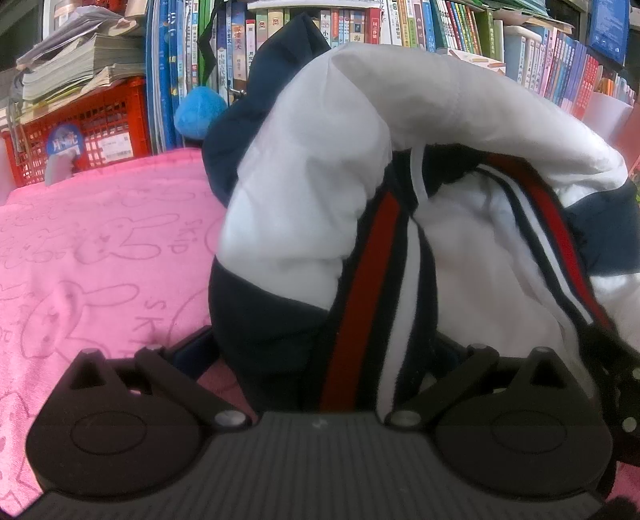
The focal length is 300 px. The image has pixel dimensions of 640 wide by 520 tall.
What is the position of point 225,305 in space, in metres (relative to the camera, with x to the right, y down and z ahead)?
(-0.034, 0.018, 0.105)

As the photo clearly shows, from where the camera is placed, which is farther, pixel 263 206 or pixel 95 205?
pixel 95 205

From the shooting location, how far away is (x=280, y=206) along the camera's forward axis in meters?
0.106

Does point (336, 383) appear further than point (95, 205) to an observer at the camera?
No

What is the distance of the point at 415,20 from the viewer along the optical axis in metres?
0.364

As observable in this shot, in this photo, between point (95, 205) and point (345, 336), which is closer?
point (345, 336)

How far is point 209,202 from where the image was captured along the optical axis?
0.270 meters

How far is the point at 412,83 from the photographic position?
0.410 feet

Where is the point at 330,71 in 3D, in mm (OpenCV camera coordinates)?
(5, -84, 116)

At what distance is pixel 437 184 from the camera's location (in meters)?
0.233

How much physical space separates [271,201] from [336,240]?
2.8 cm

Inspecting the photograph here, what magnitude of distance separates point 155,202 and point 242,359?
24.0 cm

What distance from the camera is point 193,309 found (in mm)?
164

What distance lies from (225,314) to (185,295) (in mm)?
84

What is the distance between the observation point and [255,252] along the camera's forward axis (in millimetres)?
104

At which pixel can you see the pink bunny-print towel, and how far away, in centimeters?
[92,256], 19.9 centimeters

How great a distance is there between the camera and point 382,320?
0.110 m
